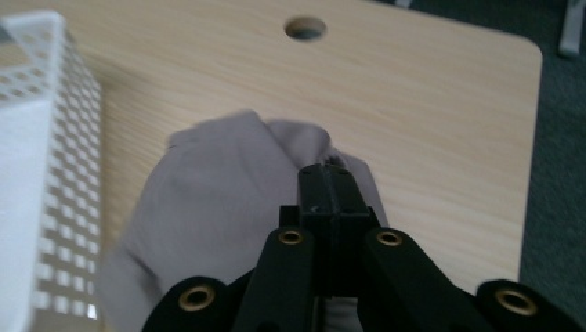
depth from camera for the spot at (55, 199)
Report lengths in centimetres. Tell me briefly. -> The depth of the spot at (55, 199) is 18.5 cm.
Is the spot at (239, 24) more distant from the camera than 20 cm? Return a boolean. -> true
Which one is more distant from the lens: the spot at (311, 123) or the spot at (340, 56)? Answer in a sentence. -> Between the spot at (311, 123) and the spot at (340, 56), the more distant from the lens is the spot at (340, 56).
In terms of distance to the camera, which is greater: the spot at (93, 244) or the spot at (527, 98)? Answer in a sentence. -> Checking the spot at (93, 244) against the spot at (527, 98), the farther from the camera turns out to be the spot at (527, 98).
Camera-to-spot at (585, 173) range? Report lengths in centimetres. Tell me briefly. -> The depth of the spot at (585, 173) is 96.9 cm.
